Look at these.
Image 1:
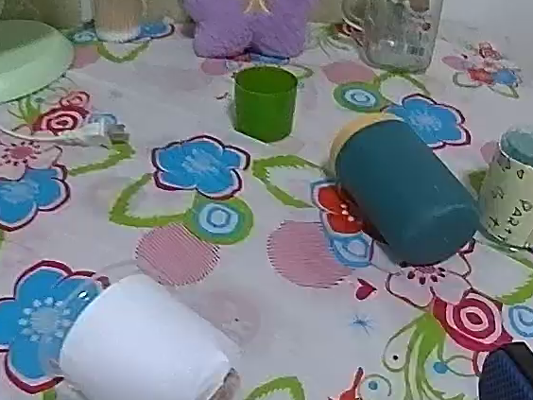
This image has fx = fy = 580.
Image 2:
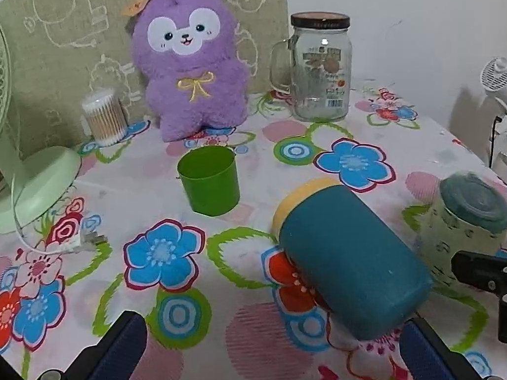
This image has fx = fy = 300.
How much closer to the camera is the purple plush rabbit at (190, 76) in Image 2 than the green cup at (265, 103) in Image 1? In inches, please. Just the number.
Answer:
5.4
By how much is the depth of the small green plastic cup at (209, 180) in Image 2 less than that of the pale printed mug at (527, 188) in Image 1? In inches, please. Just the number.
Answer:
4.1
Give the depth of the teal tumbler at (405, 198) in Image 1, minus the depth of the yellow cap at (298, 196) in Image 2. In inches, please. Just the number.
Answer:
5.7
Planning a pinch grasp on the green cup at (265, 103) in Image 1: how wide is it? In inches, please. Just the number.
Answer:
2.0
